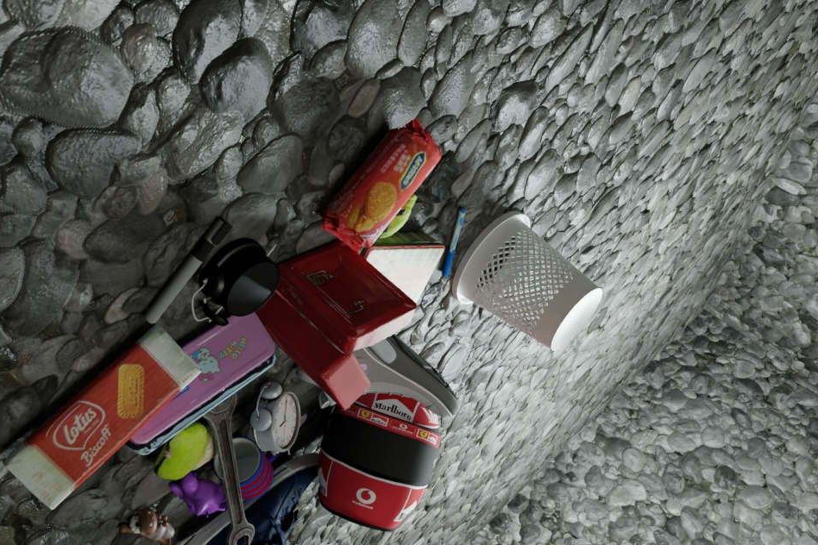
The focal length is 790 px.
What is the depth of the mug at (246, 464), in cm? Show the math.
Edge pixels: (232, 443), (273, 481)
Physical size parallel to the image plane: about 8.5 cm
Size in pixels = sqrt((273 - 232)^2 + (481 - 443)^2) = 56 px
Depth = focal length * physical size / size in pixels = 790 * 8.5 / 56 = 119.9 cm
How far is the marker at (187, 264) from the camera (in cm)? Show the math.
Edge pixels: (226, 221), (146, 322)
Physical size parallel to the image plane: about 14.2 cm
Size in pixels = sqrt((226 - 146)^2 + (322 - 221)^2) = 129 px
Depth = focal length * physical size / size in pixels = 790 * 14.2 / 129 = 87.0 cm
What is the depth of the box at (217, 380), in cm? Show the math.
Edge pixels: (127, 445), (273, 341)
Physical size parallel to the image plane: about 22.4 cm
Size in pixels = sqrt((273 - 127)^2 + (445 - 341)^2) = 179 px
Depth = focal length * physical size / size in pixels = 790 * 22.4 / 179 = 98.9 cm
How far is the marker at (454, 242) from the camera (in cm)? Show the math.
Edge pixels: (462, 206), (444, 278)
Physical size parallel to the image plane: about 12.1 cm
Size in pixels = sqrt((462 - 444)^2 + (278 - 206)^2) = 74 px
Depth = focal length * physical size / size in pixels = 790 * 12.1 / 74 = 129.2 cm
